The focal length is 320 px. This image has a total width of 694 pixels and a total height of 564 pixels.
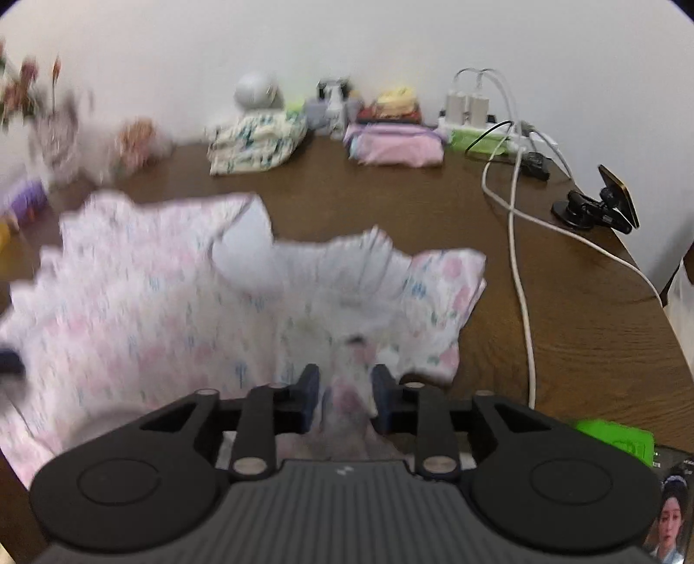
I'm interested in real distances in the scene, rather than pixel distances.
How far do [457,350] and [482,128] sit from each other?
44.0 centimetres

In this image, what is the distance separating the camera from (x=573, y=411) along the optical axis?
0.16 m

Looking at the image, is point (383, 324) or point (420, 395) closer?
point (420, 395)

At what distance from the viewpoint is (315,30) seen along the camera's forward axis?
0.46m

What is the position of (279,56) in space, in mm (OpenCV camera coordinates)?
(-138, -475, 505)

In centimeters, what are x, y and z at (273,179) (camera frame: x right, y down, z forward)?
(-10.1, -15.6, 41.1)

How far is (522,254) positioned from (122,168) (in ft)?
2.42

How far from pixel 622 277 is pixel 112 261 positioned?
1.793 ft

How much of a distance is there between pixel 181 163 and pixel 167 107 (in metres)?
0.24

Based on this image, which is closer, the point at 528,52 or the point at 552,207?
the point at 552,207

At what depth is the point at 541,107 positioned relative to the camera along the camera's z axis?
48.1 centimetres

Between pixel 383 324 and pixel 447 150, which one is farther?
pixel 447 150

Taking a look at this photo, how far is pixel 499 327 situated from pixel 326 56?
1.899 feet

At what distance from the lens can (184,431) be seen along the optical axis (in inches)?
2.53

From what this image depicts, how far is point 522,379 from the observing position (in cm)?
18.6

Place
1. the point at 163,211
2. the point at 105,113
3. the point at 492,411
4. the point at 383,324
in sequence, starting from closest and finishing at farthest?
the point at 492,411 < the point at 383,324 < the point at 163,211 < the point at 105,113

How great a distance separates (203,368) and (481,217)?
29.9cm

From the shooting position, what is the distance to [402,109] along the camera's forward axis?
506 millimetres

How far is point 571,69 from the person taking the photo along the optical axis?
40.2 cm

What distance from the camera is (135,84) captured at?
542 millimetres

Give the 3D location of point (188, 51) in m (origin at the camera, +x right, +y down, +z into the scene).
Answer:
(-0.349, -0.533, 0.493)

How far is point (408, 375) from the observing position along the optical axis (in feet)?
0.57

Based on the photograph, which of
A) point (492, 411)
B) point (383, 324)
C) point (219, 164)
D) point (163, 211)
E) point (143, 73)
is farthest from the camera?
point (143, 73)
